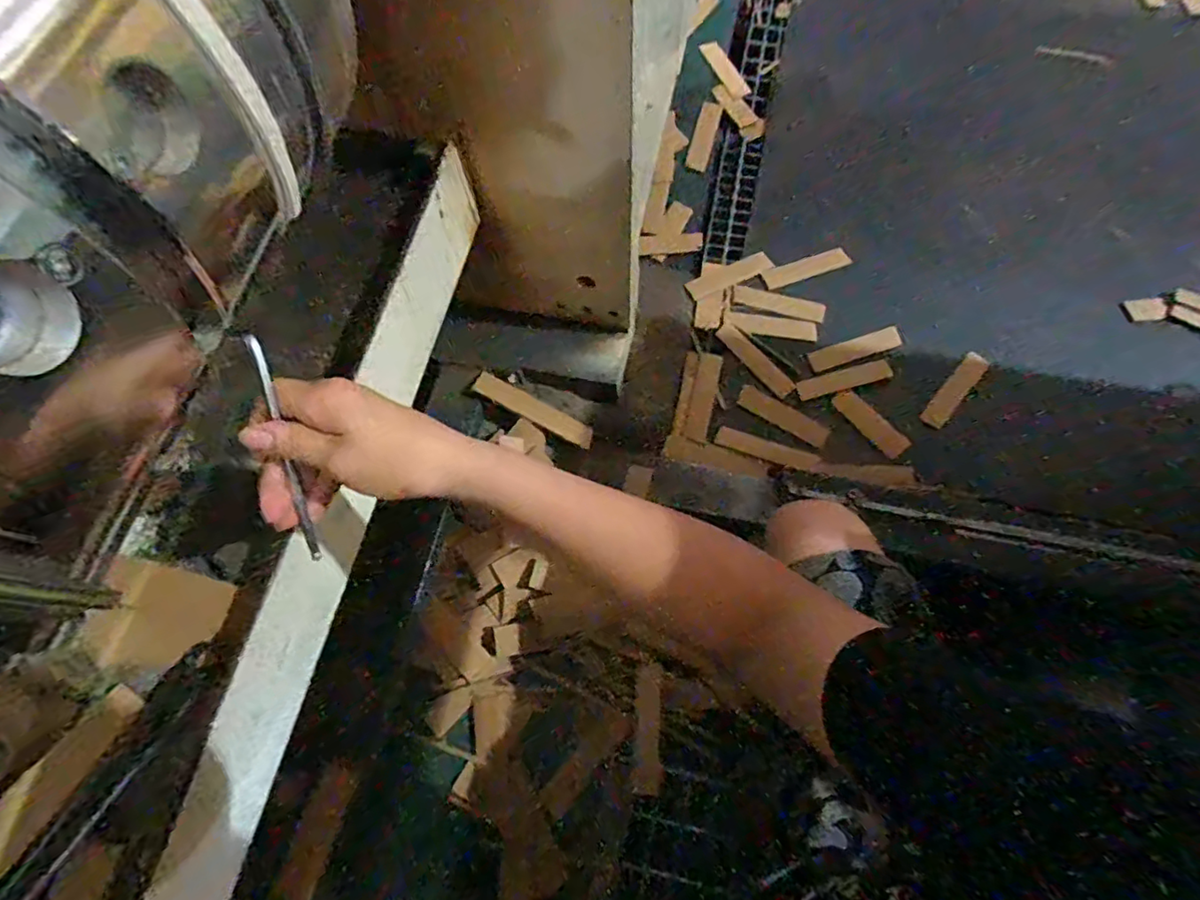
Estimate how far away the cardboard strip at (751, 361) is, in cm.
102.0
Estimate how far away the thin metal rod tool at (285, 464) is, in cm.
33.8
